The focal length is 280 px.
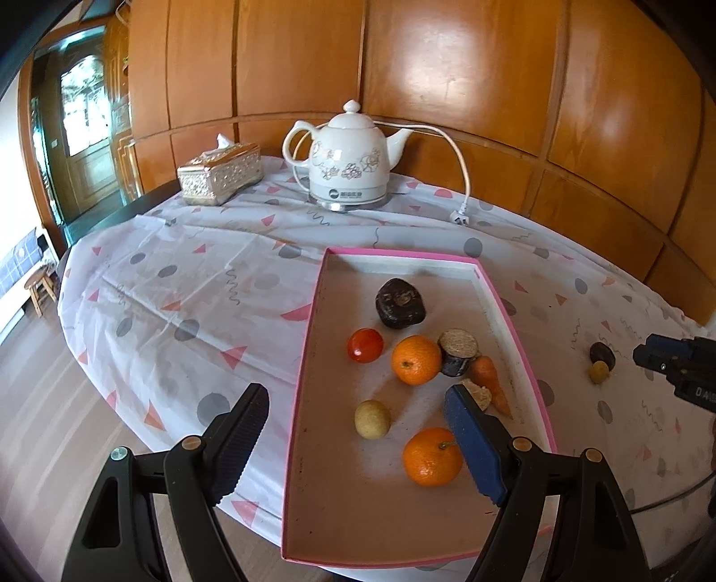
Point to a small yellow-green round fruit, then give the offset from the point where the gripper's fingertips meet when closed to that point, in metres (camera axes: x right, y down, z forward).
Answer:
(372, 418), offset (0.011, 0.037, 0.045)

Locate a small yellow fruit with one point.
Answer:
(598, 372)

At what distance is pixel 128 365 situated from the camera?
21.4 cm

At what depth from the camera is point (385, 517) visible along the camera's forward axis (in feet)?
0.468

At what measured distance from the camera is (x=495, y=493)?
0.055 m

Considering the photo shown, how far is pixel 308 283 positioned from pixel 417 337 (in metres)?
0.154

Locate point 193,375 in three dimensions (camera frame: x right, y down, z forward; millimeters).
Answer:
(-146, 57, 212)

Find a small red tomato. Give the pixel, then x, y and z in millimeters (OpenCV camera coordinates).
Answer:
(364, 344), at (7, 27, 221)

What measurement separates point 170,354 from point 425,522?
0.263 metres

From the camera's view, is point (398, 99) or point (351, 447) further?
point (398, 99)

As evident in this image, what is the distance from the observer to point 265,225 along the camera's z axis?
420 mm

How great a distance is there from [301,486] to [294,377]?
3.64 inches

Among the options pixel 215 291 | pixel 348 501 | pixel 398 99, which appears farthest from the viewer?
pixel 398 99

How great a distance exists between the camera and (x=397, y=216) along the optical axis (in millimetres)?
418

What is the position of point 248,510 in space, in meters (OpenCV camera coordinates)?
(-0.081, 0.150, 0.156)

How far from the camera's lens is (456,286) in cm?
31.6

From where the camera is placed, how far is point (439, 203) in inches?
19.93

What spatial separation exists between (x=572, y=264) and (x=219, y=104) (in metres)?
0.946

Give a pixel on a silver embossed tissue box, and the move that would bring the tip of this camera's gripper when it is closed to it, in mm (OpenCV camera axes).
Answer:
(219, 173), offset (-273, -313, 321)

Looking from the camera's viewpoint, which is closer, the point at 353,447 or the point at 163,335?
the point at 353,447

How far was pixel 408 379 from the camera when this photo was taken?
20.4cm

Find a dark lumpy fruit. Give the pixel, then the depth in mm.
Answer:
(399, 302), 255 mm
